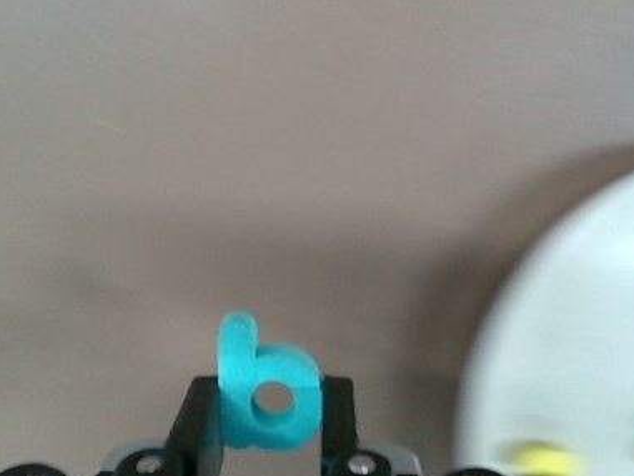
[INFO] lens-to-stem at (237, 357) distance: 14.7cm
[INFO] the spot at pixel (430, 366) distance from viewpoint: 24.9cm
[INFO] the spot at pixel (27, 197) camera range: 21.3cm
[INFO] Distance (the stem at (237, 357), the spot at pixel (27, 197)): 11.0cm
[INFO] distance camera to the spot at pixel (325, 45): 21.7cm
